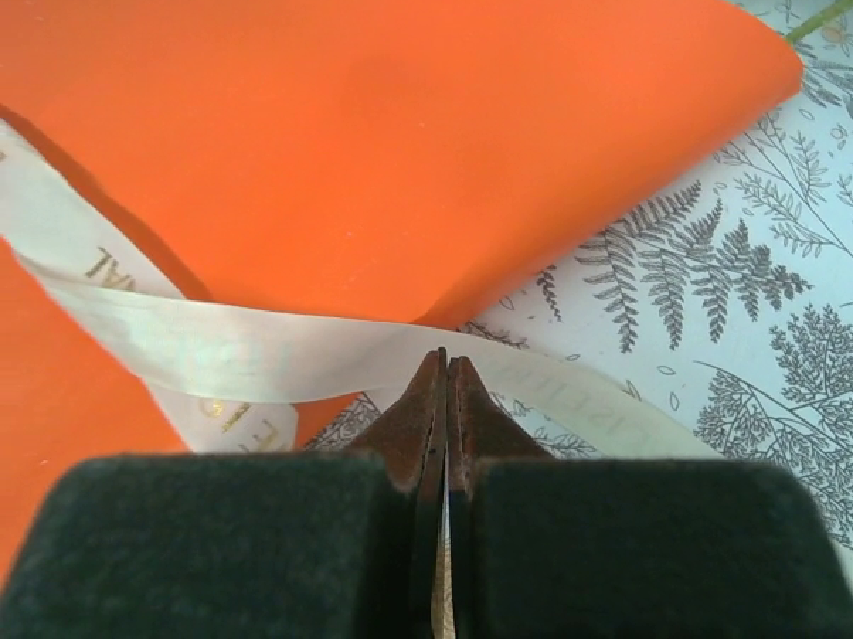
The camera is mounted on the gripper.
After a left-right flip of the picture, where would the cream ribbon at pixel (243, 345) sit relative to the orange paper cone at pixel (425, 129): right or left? right
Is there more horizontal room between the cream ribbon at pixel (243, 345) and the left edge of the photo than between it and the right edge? no
